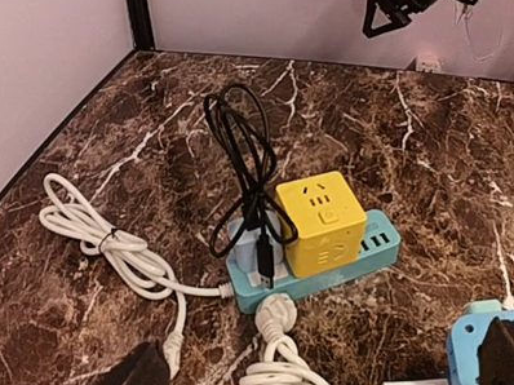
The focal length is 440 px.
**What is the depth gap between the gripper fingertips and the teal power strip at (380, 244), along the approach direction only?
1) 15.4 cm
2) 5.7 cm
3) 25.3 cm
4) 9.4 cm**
3

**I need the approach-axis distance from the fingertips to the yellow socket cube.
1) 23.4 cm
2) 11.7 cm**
1

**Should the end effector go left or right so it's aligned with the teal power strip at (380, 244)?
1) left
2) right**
2

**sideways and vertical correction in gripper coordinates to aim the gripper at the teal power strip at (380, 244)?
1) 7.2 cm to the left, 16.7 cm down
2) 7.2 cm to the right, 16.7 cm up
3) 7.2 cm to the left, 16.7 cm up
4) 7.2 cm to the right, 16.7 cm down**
4

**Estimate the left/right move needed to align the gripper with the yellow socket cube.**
1.5 cm to the right

